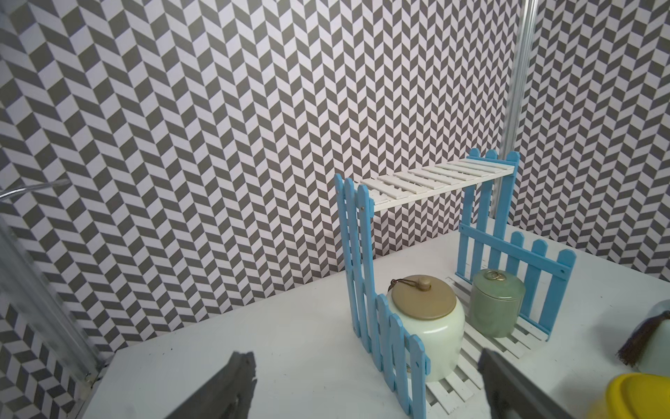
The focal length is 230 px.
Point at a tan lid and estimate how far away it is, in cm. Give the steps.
Position in the image: (426, 301)
Endpoints: (423, 275), (423, 319)
Size in the image = 319 - 275 = 44 px
Physical size ≈ 7.0 cm
Distance = focal length * physical size / size in the image = 230 * 7.0 / 44 = 36.6 cm
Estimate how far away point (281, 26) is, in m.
0.45
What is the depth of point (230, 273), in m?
0.55
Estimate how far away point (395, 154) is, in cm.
65.5
